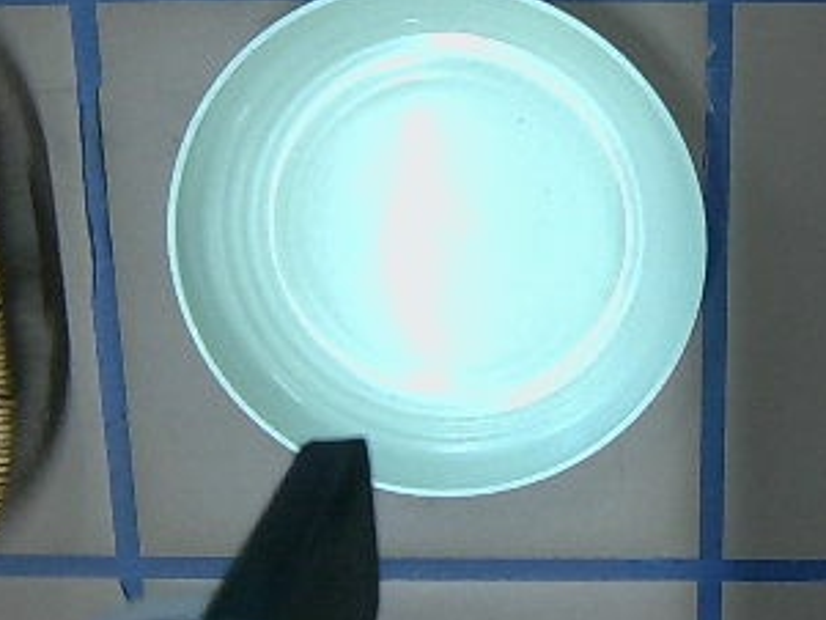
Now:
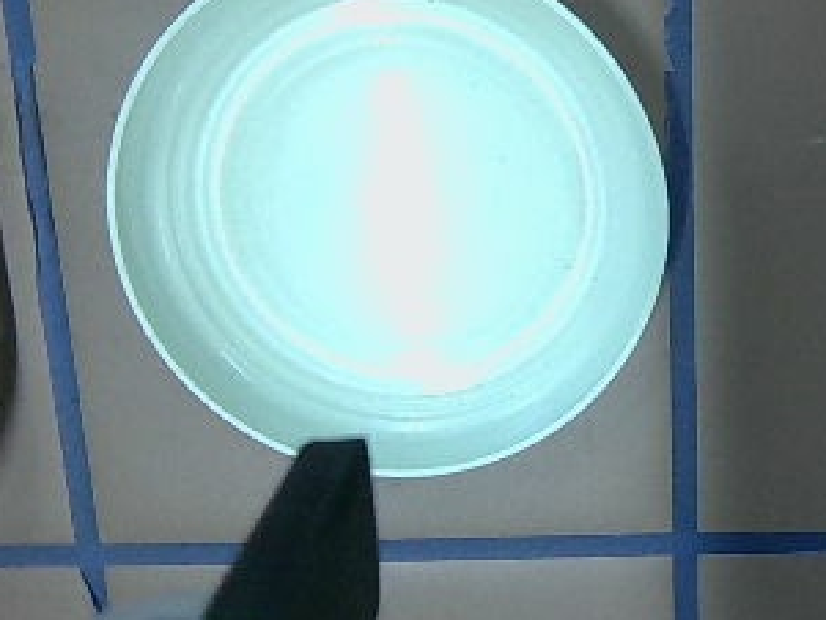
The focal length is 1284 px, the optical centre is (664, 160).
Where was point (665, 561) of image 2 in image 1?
[689, 586]
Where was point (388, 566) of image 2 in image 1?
[419, 584]
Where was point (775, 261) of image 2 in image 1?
[805, 296]
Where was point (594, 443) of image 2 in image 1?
[625, 468]
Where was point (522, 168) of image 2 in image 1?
[566, 200]
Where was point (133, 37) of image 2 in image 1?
[196, 65]
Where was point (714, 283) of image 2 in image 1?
[746, 316]
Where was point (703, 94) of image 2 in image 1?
[742, 134]
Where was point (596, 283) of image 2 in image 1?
[634, 313]
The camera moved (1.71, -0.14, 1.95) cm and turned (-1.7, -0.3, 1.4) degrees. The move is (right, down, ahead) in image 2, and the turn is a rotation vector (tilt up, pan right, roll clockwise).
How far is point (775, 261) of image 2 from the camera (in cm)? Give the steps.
Match in image 1: (805, 296)
Lens distortion: small
Without the rotation = (805, 296) rotated by (1.7, 0.3, -1.4) degrees = (814, 254)
Disparity in x = 814 − 775 = 39 px
Pixels from centre = 814 − 664 = 150 px
Depth = (focal length × move right − pixels from centre × move ahead) ÷ disparity = (1284 × 1.71 − 150 × 1.95) ÷ 39 = (2195.64 − 292.5) ÷ 39 = 1903.14 ÷ 39 = 48.8 cm
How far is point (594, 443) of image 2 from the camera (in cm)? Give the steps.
Match in image 1: (625, 468)
Lens distortion: small
Without the rotation = (625, 468) rotated by (1.7, 0.3, -1.4) degrees = (639, 429)
Disparity in x = 639 − 594 = 45 px
Pixels from centre = 639 − 664 = -25 px
Depth = (focal length × move right − pixels from centre × move ahead) ÷ disparity = (1284 × 1.71 − (-25) × 1.95) ÷ 45 = (2195.64 − (-48.75)) ÷ 45 = 2244.39 ÷ 45 = 49.9 cm
